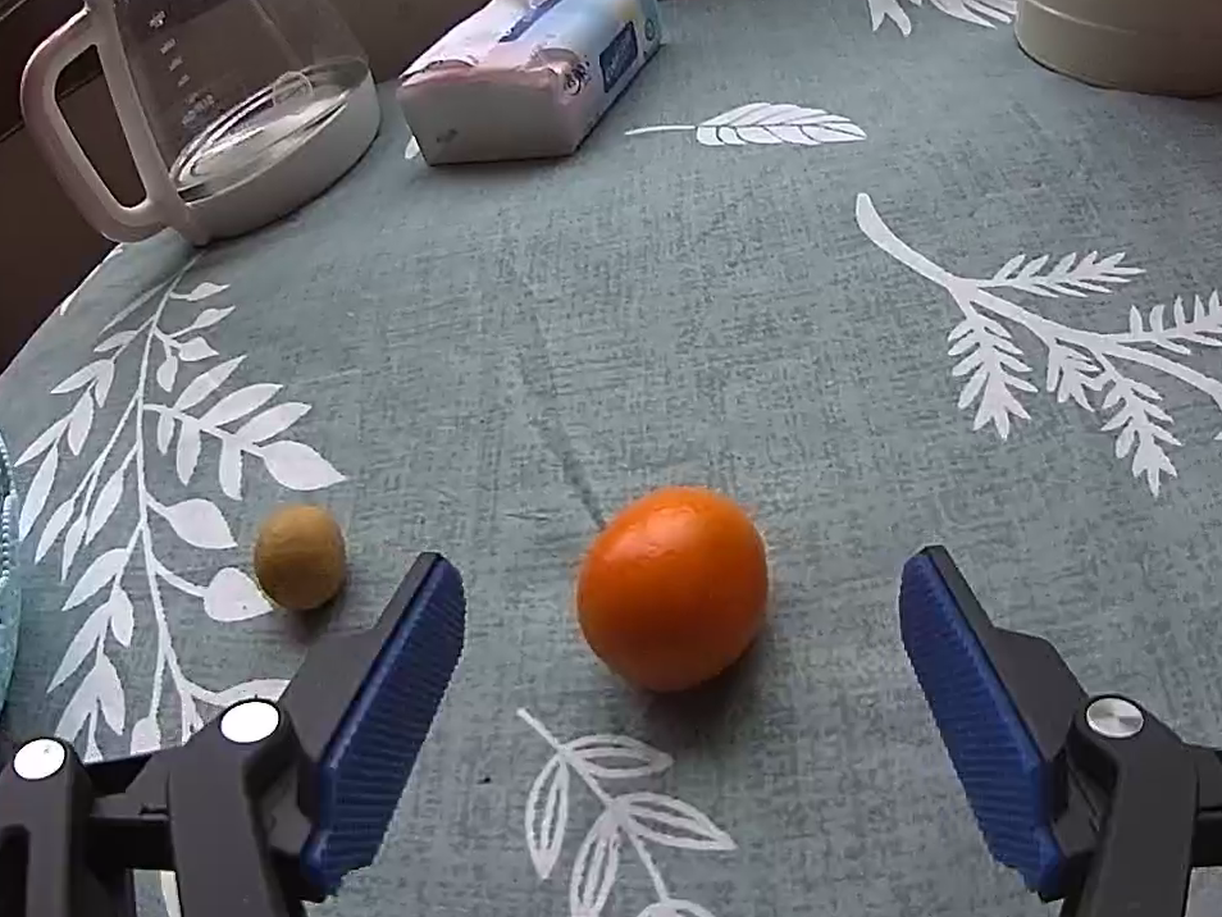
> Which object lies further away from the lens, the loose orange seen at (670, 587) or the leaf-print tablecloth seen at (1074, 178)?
the leaf-print tablecloth
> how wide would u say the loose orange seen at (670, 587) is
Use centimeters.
4.1 cm
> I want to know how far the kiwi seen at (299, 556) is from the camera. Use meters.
0.181 m
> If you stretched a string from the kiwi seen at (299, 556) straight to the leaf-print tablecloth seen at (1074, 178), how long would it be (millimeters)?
269 mm
